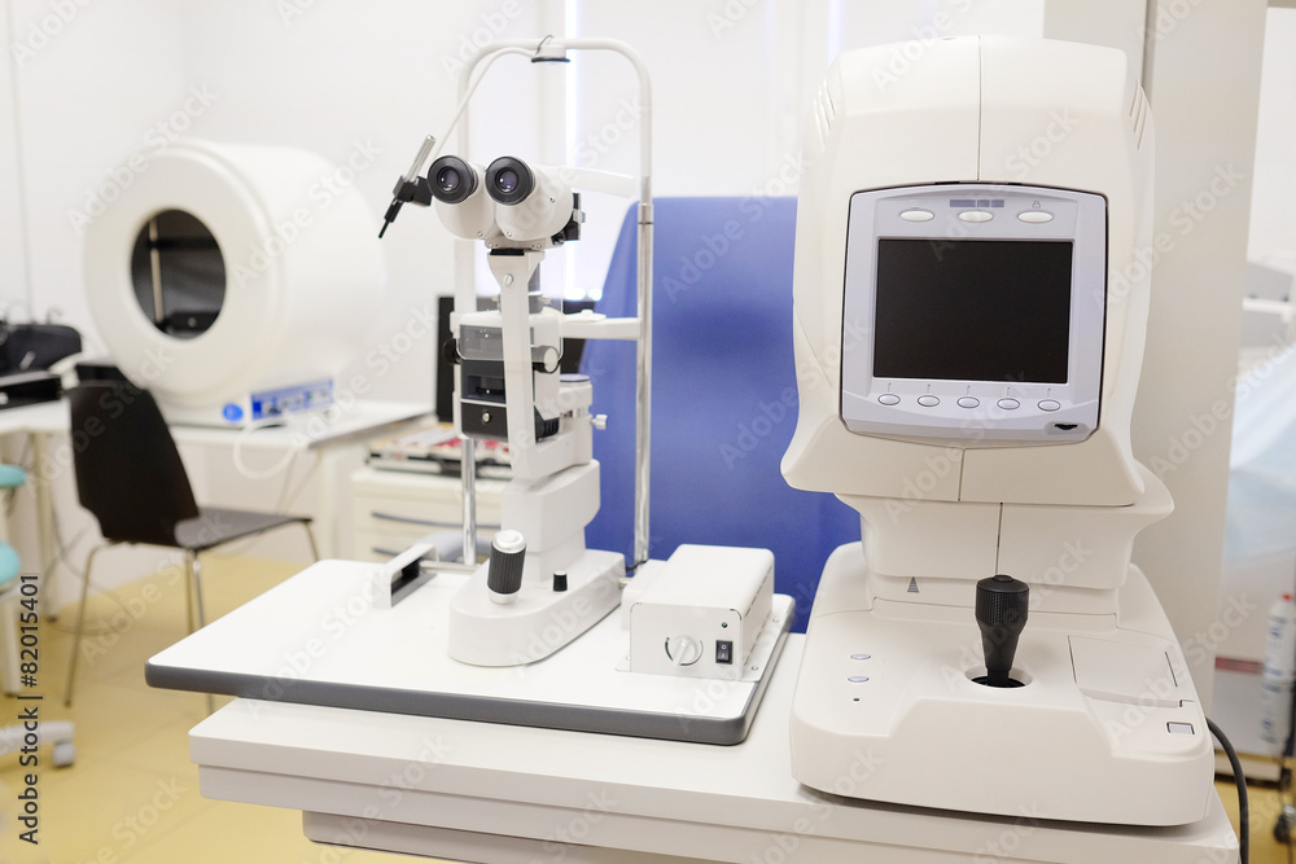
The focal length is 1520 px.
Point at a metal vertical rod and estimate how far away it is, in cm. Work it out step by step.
Position in the image: (646, 377)
Opposite edges: (638, 564), (646, 179)
Size in pixels = √((646 − 638)² + (564 − 179)²) = 385 px
Actual size ≈ 29.7 cm
Depth = focal length × actual size / size in pixels = 1520 × 29.7 / 385 = 117.3 cm
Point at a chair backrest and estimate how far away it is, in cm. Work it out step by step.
Position in the image: (710, 393)
Opposite edges: (691, 198), (800, 626)
Size in pixels = √((800 − 691)² + (626 − 198)²) = 442 px
Actual size ≈ 41.2 cm
Depth = focal length × actual size / size in pixels = 1520 × 41.2 / 442 = 141.7 cm
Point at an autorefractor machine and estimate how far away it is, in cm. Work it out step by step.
Position in the image: (984, 438)
Opposite edges: (958, 43), (1010, 814)
Size in pixels = √((1010 − 958)² + (814 − 43)²) = 773 px
Actual size ≈ 48.2 cm
Depth = focal length × actual size / size in pixels = 1520 × 48.2 / 773 = 94.8 cm
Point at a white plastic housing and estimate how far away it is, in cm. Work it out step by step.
Position in the image: (970, 145)
Opposite edges: (942, 499), (993, 36)
Size in pixels = √((993 − 942)² + (499 − 36)²) = 466 px
Actual size ≈ 29.3 cm
Depth = focal length × actual size / size in pixels = 1520 × 29.3 / 466 = 95.6 cm
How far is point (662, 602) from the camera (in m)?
1.047
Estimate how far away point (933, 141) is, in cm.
94.6
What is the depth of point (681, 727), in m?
1.001
